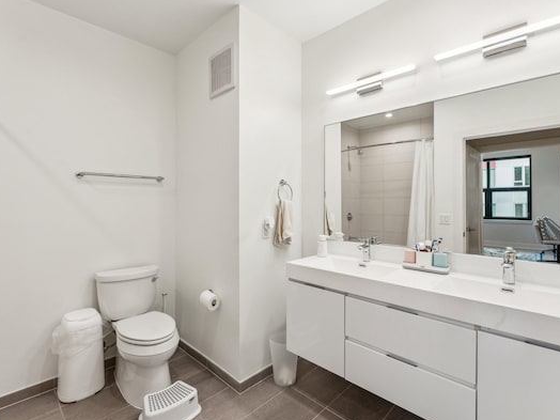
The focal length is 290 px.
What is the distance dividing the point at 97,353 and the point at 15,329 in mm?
520

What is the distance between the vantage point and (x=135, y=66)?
7.65ft

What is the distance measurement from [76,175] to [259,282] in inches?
60.4

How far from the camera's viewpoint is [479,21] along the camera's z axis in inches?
64.4

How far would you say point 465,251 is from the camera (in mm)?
1732

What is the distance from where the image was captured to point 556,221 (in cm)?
151

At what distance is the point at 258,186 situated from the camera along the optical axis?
2073 mm

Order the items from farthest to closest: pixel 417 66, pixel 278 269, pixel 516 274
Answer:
pixel 278 269
pixel 417 66
pixel 516 274

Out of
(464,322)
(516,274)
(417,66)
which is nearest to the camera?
(464,322)

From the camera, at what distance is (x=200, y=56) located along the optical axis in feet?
7.47

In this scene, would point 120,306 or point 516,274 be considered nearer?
point 516,274

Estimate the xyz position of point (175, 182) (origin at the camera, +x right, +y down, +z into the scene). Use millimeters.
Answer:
(-951, -252, 2584)

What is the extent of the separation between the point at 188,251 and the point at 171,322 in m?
0.62

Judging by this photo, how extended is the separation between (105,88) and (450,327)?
2695mm

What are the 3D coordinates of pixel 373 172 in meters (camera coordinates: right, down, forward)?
(0.67, -0.27, 2.15)

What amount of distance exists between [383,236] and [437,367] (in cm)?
89

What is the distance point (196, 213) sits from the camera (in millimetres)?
2345

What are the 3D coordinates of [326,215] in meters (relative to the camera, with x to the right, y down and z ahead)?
(0.36, 0.04, 2.33)

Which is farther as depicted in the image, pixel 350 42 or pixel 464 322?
pixel 350 42

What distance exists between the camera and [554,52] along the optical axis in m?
1.47

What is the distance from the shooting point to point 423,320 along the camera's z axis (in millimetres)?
1409

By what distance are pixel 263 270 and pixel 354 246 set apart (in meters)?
0.71

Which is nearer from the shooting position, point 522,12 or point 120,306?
point 522,12
